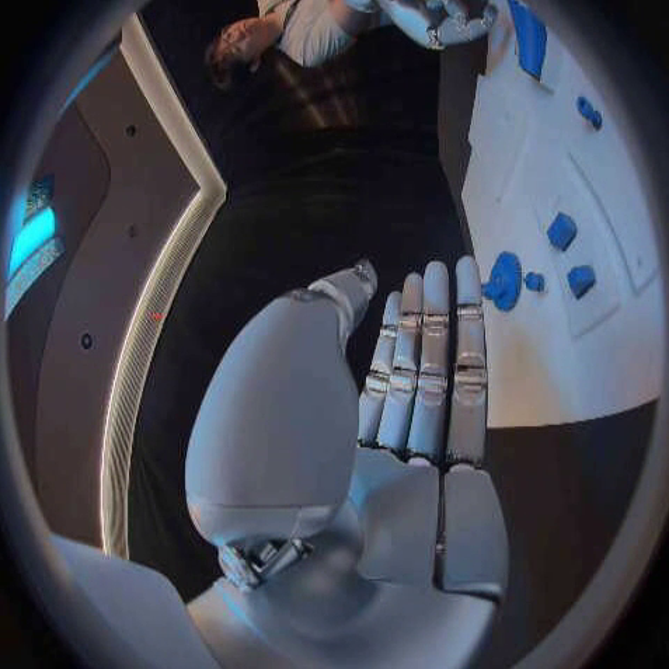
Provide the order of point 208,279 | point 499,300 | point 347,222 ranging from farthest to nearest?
point 208,279 > point 347,222 > point 499,300

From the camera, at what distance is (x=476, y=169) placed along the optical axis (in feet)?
0.792

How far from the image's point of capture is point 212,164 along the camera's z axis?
116.9 centimetres

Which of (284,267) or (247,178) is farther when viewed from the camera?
(247,178)

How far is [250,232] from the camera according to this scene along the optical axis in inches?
35.57

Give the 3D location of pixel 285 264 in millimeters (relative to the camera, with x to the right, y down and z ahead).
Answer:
(-195, -224, 726)

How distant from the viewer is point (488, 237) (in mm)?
233

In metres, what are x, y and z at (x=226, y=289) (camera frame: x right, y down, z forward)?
(-0.524, -0.175, 0.832)

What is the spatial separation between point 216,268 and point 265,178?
0.576 meters

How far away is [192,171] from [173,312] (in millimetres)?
932

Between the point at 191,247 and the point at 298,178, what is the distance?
0.879 meters

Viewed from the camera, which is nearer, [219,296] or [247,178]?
[219,296]

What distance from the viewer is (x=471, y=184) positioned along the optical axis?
272 mm

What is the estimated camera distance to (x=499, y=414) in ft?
0.623

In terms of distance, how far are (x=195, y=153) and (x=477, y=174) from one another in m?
1.926

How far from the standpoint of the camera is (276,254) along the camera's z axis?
2.505ft

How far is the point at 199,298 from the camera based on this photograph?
0.911m

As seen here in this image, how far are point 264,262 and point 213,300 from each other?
1.089 ft

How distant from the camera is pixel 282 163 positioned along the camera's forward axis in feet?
3.245

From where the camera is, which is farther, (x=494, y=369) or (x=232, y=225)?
(x=232, y=225)

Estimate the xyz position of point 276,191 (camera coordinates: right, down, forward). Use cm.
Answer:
(-32.6, -64.7, 93.6)

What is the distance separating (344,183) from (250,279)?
1.772ft

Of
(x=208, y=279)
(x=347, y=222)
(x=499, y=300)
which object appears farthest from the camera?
(x=208, y=279)
